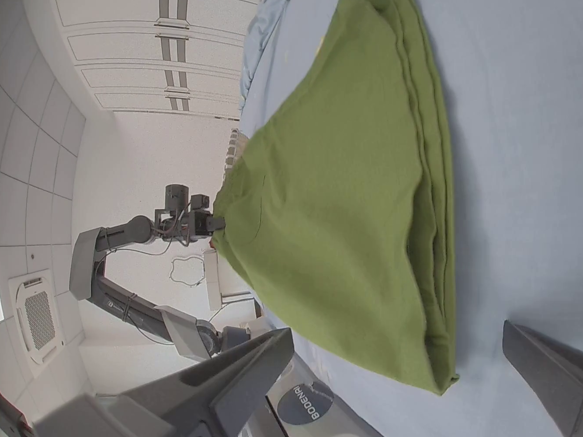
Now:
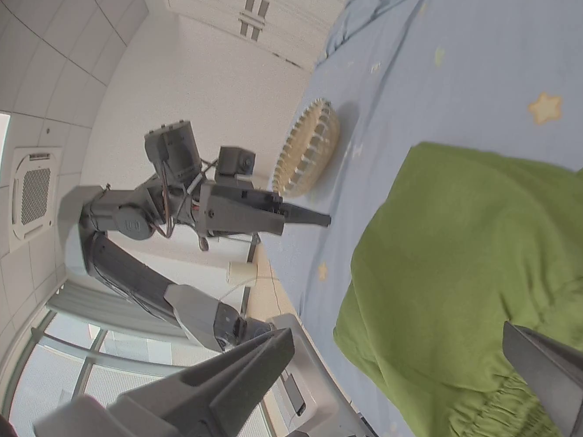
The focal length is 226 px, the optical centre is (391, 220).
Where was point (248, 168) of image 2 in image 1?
moved
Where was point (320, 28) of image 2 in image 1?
[237, 77]
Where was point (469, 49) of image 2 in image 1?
[297, 40]
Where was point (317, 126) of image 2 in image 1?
[228, 149]
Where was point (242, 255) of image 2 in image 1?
[249, 313]
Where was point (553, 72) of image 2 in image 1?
[326, 21]
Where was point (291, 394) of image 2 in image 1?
hidden
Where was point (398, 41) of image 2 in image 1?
[271, 60]
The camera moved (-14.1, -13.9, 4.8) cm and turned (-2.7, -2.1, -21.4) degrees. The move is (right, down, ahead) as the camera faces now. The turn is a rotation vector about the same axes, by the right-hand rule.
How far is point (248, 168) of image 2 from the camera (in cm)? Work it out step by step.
In image 1: it moved, so can't triangulate
Estimated depth ~ 22.4 cm
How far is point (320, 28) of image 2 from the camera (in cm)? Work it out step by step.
In image 1: (237, 77)
Lens distortion: too large to triangulate
Estimated depth ~ 136.9 cm
